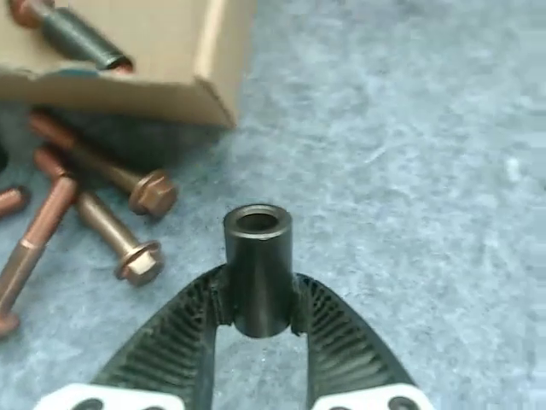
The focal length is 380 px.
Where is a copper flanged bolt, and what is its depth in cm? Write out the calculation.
Position in the image: (141, 264)
Opposite edges: (79, 215), (157, 275)
Apparent size = √((157 − 79)² + (275 − 215)²) = 98 px
True size ≈ 4.1 cm
Distance = focal length × true size ÷ apparent size = 380 × 4.1 ÷ 98 = 15.9 cm
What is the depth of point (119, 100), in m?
0.145
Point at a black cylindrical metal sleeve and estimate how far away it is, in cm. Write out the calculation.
Position in the image: (264, 312)
Opposite edges: (256, 204), (262, 336)
Apparent size = √((262 − 256)² + (336 − 204)²) = 132 px
True size ≈ 3.9 cm
Distance = focal length × true size ÷ apparent size = 380 × 3.9 ÷ 132 = 11.2 cm
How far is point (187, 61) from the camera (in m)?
0.167
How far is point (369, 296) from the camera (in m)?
0.154
